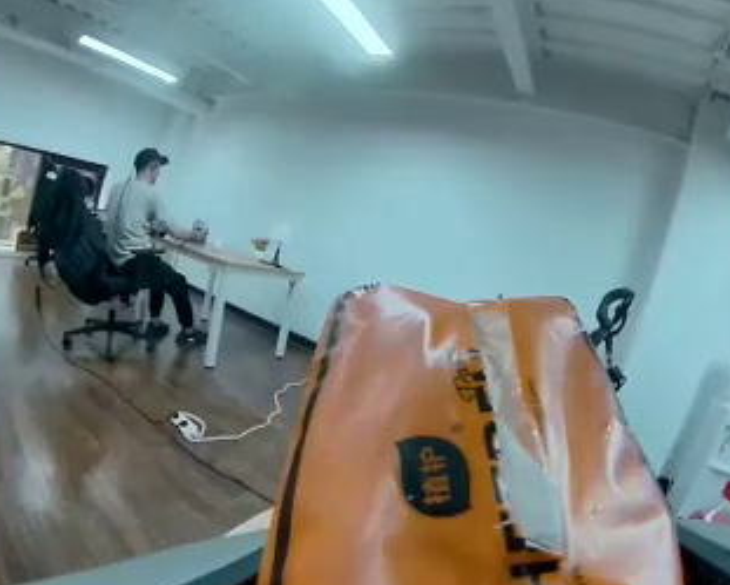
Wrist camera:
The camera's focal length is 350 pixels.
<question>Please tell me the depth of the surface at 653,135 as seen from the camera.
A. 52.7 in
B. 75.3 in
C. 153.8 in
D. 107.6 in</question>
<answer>B</answer>
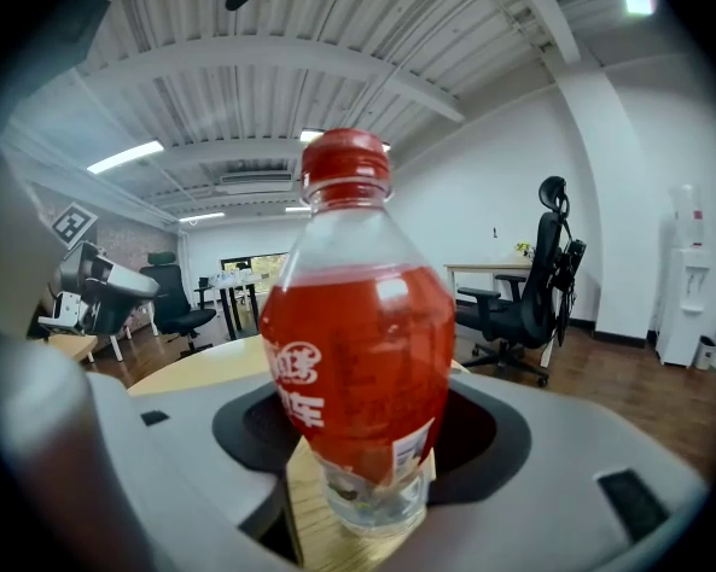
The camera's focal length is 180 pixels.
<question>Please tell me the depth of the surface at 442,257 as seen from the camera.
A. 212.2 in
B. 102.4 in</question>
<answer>B</answer>
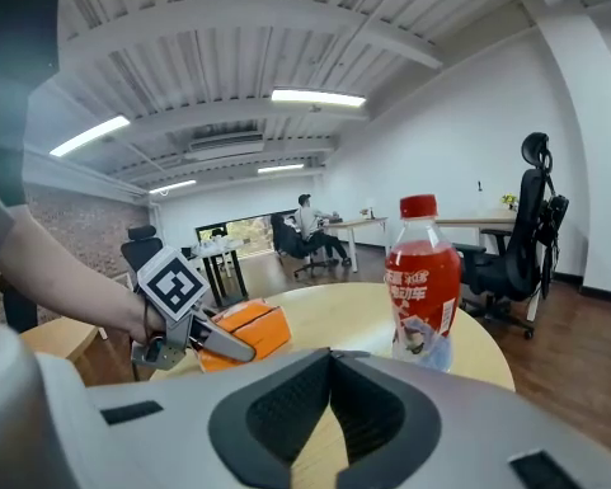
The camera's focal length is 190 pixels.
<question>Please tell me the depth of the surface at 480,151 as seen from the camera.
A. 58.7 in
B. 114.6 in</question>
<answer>A</answer>
